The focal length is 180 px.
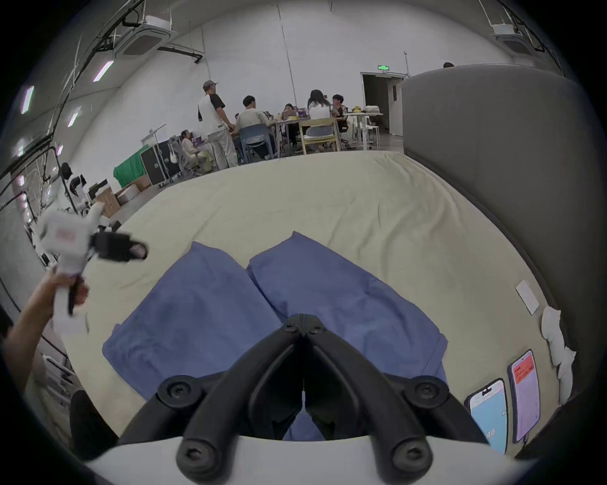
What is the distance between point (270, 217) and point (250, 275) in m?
0.219

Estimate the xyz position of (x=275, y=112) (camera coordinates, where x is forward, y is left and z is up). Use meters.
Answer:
(4.594, 0.857, 4.054)

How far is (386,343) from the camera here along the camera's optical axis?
209mm

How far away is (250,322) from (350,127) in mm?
4967

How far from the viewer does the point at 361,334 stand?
228 millimetres

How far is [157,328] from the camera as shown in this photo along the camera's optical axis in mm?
269

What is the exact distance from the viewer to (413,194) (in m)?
0.522

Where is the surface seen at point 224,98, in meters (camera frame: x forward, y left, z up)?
(4.196, 2.549, 4.663)

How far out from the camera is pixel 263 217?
0.531 m

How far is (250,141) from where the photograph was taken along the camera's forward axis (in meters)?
2.602

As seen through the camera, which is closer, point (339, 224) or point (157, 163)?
point (339, 224)

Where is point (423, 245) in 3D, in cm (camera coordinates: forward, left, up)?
(34.4, -26.6, -0.5)

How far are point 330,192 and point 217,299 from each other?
1.576 feet

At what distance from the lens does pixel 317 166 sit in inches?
33.91

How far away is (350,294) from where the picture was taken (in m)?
0.280

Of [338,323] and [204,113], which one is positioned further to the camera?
[204,113]

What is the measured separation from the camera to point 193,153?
122.57 inches

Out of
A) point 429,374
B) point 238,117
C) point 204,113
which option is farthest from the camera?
point 238,117

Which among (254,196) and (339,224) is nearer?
(339,224)

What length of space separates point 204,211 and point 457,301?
32.46 inches

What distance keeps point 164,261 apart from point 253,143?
2.832 m

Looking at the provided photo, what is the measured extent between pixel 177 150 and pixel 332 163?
3682mm

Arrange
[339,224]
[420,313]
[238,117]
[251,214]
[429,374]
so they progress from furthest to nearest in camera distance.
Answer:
[238,117]
[251,214]
[339,224]
[420,313]
[429,374]
